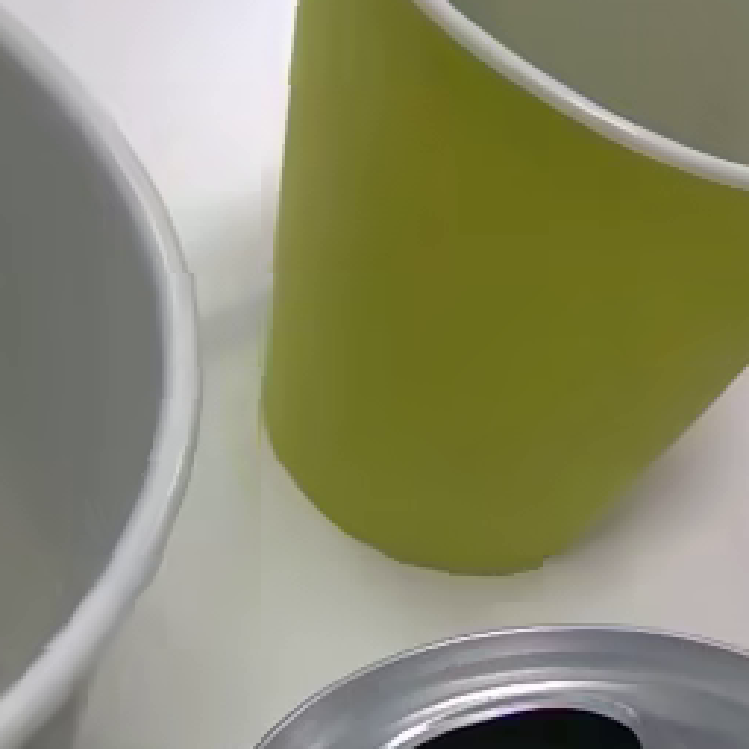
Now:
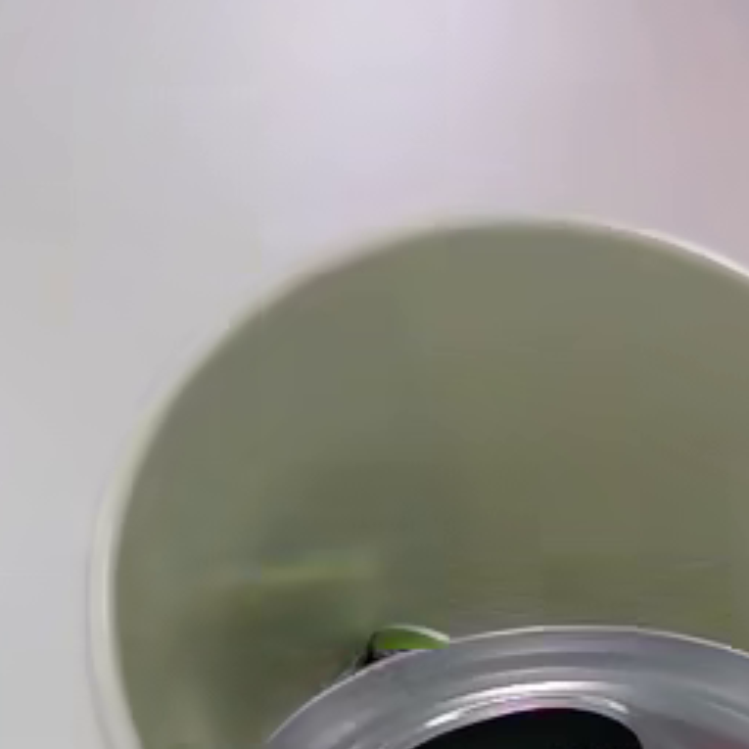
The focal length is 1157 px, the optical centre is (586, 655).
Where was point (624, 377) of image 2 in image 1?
out of view
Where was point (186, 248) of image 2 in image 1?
out of view
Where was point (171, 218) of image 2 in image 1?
out of view
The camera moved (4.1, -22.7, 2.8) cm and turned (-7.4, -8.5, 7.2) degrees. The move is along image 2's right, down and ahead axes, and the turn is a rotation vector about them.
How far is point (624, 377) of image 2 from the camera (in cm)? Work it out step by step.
Match in image 1: out of view, so can't triangulate
Estimated depth ≈ 33.1 cm
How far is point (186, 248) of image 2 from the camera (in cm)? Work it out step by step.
Match in image 1: out of view, so can't triangulate
Estimated depth ≈ 53.8 cm
